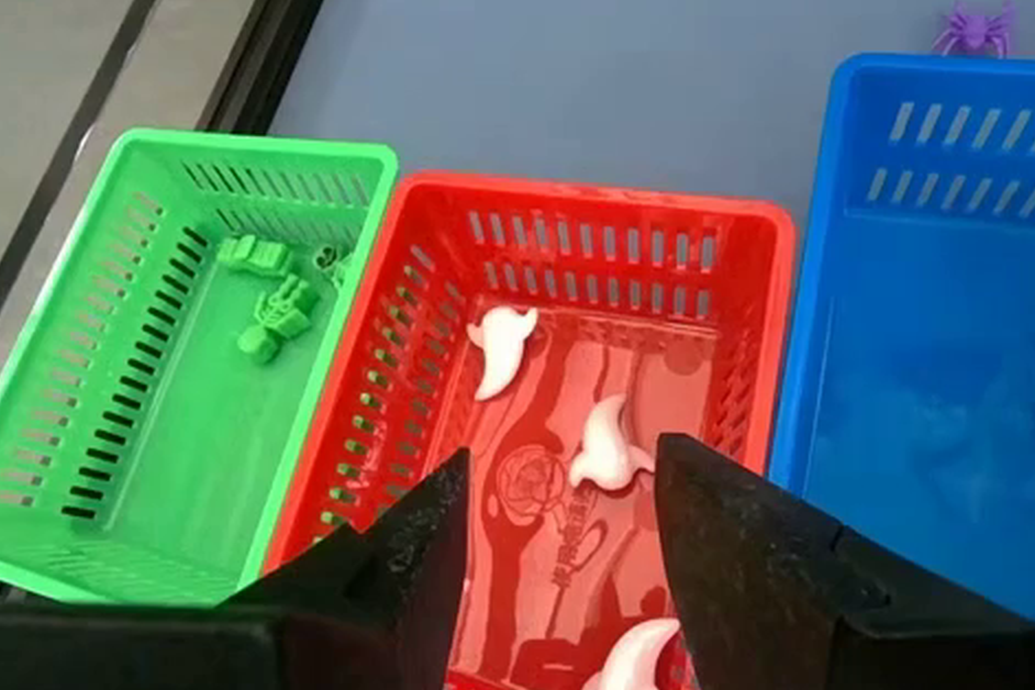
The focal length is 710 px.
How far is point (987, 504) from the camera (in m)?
0.194
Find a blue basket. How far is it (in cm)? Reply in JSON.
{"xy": [994, 209], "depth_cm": 21.6}
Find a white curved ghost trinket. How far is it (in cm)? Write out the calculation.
Position in the image: (502, 332)
Edges: (500, 308), (509, 380)
Apparent size = √((509 − 500)² + (380 − 308)²) = 73 px
Actual size ≈ 2.5 cm
Distance from the camera = focal length × actual size ÷ apparent size = 710 × 2.5 ÷ 73 = 24.3 cm
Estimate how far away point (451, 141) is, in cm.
28.6
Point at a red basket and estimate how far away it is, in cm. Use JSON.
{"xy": [647, 271], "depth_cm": 21.4}
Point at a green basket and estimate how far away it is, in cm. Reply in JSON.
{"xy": [110, 502], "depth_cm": 25.6}
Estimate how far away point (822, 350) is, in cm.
21.7
